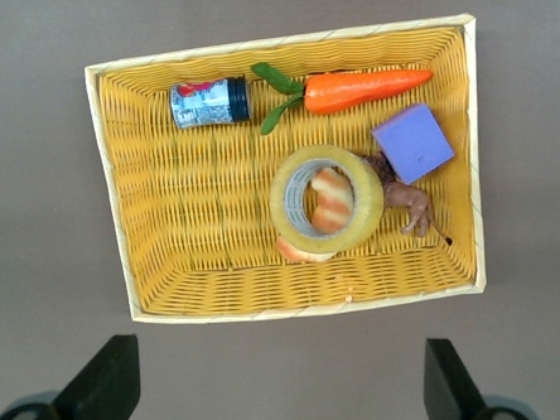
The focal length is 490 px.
If you edit the photo so the purple cube near (411, 141) and the tape trade places, would the tape then be on the left or right of the purple cube near (411, 141)?
[1] left
[2] right
=> [2] right
Drag the purple cube near (411, 141) horizontally toward the nearest side edge of the frame. Which of its sides is at the front, left or right?
[1] left
[2] right
=> [2] right
With a dark bar growing down from the image's top, would the tape stay uncovered longer than the purple cube near (411, 141)?
[1] yes
[2] no
=> [1] yes
Sliding a ruler held flat across the picture from its bottom edge upward, which of the tape or the purple cube near (411, 141) does the ruler reach first?
[1] the tape
[2] the purple cube
=> [1] the tape
